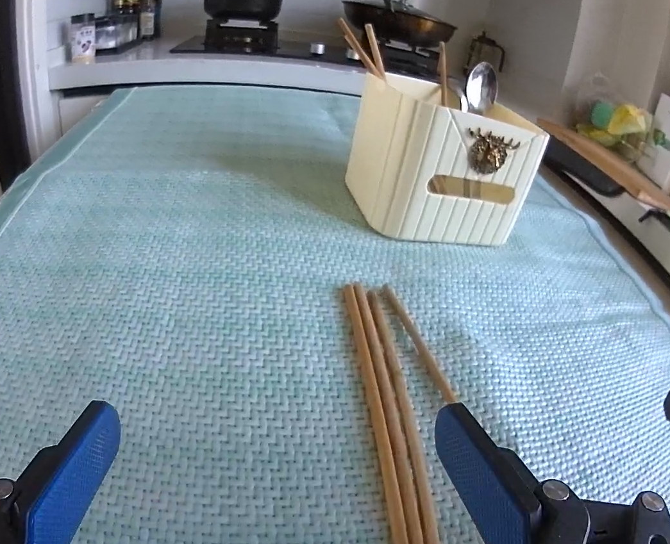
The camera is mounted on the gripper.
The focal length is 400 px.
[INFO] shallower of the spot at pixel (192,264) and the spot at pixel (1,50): The spot at pixel (192,264).
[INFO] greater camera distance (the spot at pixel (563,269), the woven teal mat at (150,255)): The spot at pixel (563,269).
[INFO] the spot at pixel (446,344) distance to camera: 25.5cm.
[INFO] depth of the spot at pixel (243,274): 27.3cm.
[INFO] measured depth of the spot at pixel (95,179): 34.2cm.
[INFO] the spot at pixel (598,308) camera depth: 34.3cm.
